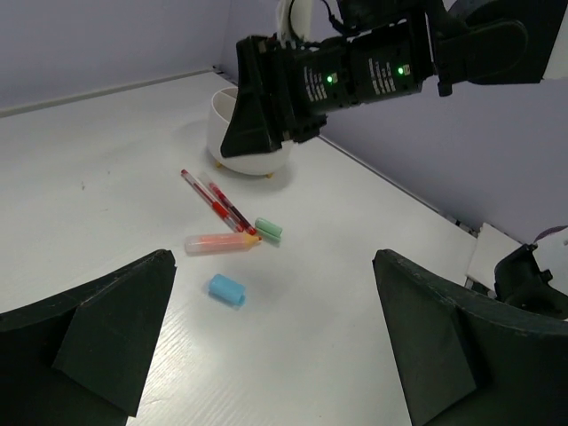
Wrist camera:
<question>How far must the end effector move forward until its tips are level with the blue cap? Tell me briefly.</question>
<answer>Estimated 11.1 cm.</answer>
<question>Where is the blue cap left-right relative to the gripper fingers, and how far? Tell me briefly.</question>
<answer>Should be 6.7 cm left.</answer>
